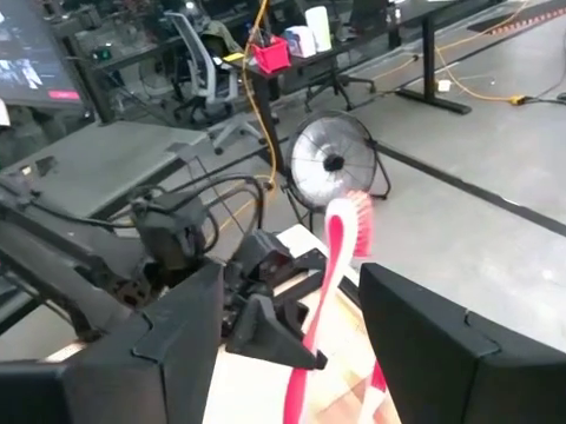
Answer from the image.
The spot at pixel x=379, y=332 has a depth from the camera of nine centimetres.
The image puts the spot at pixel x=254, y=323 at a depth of thirty-five centimetres.
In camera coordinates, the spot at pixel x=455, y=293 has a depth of one hundred sixty-one centimetres.
